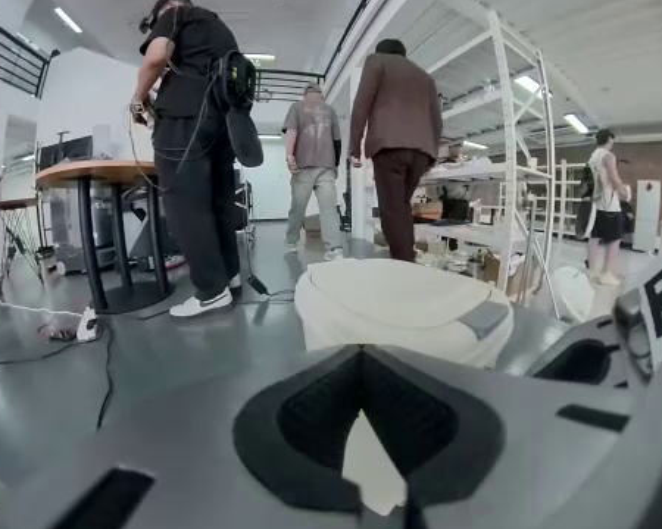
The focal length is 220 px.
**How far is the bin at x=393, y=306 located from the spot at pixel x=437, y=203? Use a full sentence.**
The actual distance between the bin at x=393, y=306 and the spot at pixel x=437, y=203 is close to 227 centimetres.

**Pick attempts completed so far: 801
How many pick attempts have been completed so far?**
So far, 801 pick attempts have been completed.

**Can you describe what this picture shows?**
Several people stand or walk around a bright indoor workspace with shelves and a round table, seen past a gripper with a whitish rounded object just beyond it.

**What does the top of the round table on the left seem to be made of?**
Wood, or something wood-look

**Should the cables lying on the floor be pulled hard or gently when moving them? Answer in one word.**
Gently

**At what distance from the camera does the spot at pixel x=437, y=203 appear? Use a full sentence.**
Looking through the camera, the spot at pixel x=437, y=203 is about 212 centimetres away.

